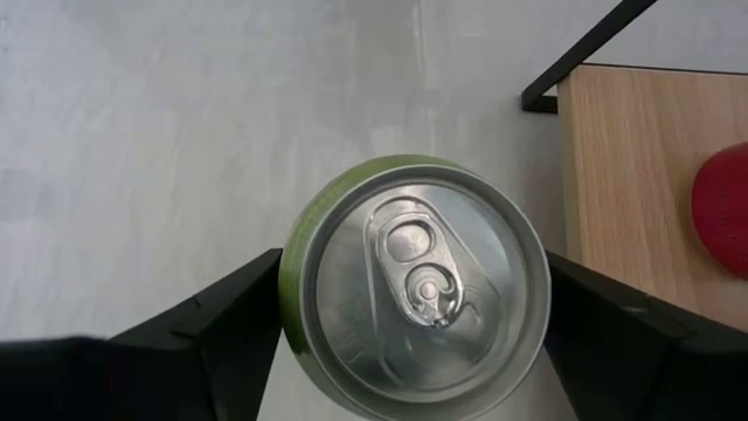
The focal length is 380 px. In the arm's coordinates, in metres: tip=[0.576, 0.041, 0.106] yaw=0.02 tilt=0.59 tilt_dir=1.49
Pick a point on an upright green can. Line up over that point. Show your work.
Upright green can: pixel (415, 284)
Spot straight below the gripper: (410, 276)
Offset right in the image ≈ -0.003 m
Offset up in the image ≈ -0.004 m
Image right, in the arm's axes = (cos(yaw), sin(yaw)) = (cos(0.02), sin(0.02)) = (1.000, 0.020)
Image up, in the arm's axes = (-sin(yaw), cos(yaw)) = (-0.020, 1.000)
Move = offset right × image right + offset up × image up = -0.003 × (1.000, 0.020) + (-0.004) × (-0.020, 1.000) = (-0.003, -0.004) m
New position = tip + move = (0.576, 0.041) + (-0.003, -0.004) = (0.573, 0.037) m
Length of the move = √((-0.003)² + (-0.004)²) = 0.005 m
Lined up already (within 0.02 m)? 0.005 < 0.02, so yes
